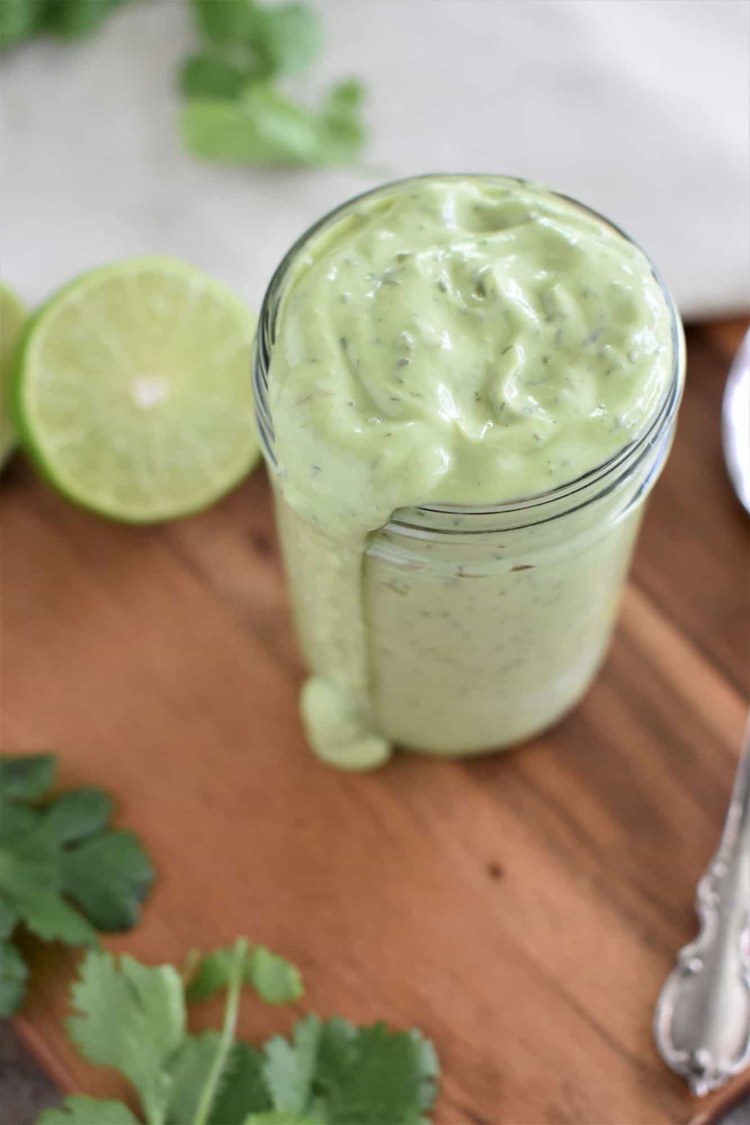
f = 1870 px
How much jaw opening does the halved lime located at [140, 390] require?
2.0 inches.

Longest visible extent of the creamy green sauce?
3.8 inches.

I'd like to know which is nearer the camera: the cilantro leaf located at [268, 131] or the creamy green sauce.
The creamy green sauce.

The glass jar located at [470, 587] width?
2.4 inches.

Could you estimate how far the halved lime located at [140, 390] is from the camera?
16.2 inches.

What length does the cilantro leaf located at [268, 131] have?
1.7 inches.

